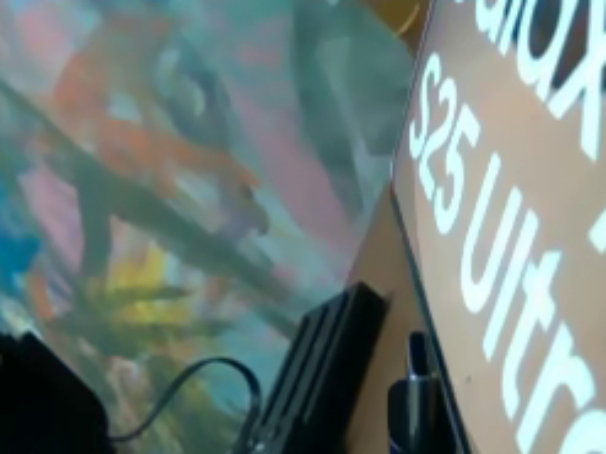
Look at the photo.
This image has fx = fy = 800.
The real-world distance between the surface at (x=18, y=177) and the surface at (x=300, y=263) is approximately 16.4in.
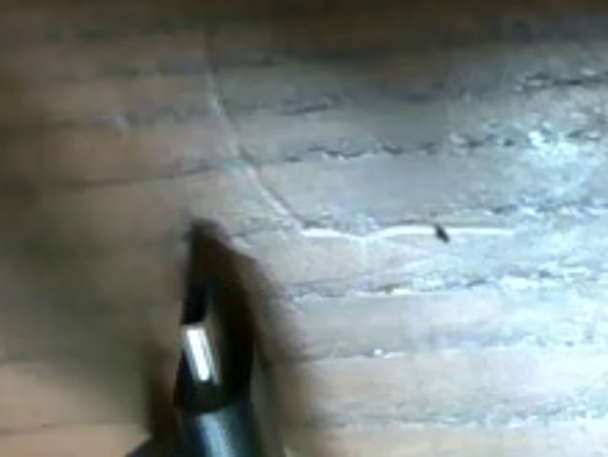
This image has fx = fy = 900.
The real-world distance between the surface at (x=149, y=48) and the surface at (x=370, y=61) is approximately 0.6in.
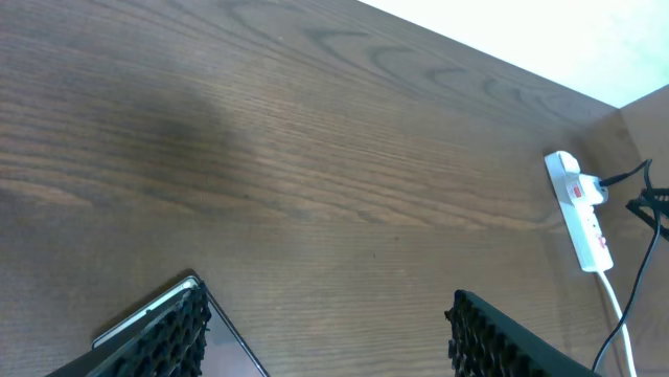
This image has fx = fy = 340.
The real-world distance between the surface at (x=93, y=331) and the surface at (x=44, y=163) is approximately 5.1in.
